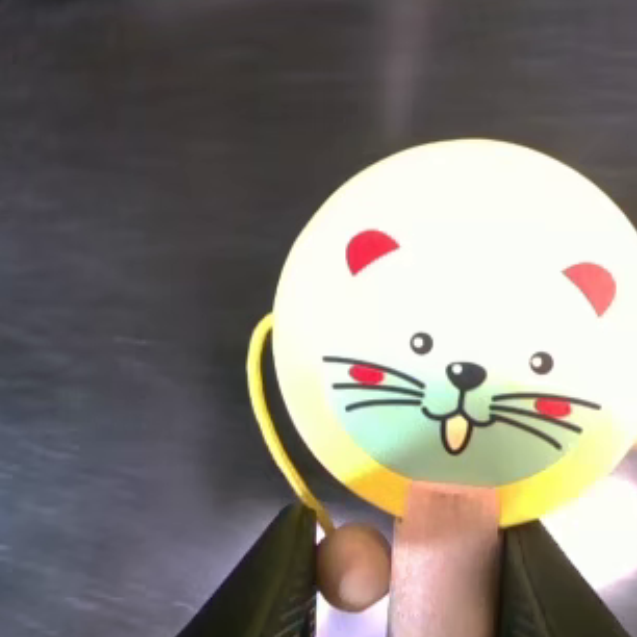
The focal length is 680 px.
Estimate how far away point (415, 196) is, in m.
0.086
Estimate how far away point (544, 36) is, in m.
0.165
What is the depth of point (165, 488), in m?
0.159
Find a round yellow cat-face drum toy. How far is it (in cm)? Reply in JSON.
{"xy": [467, 354], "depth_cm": 8.5}
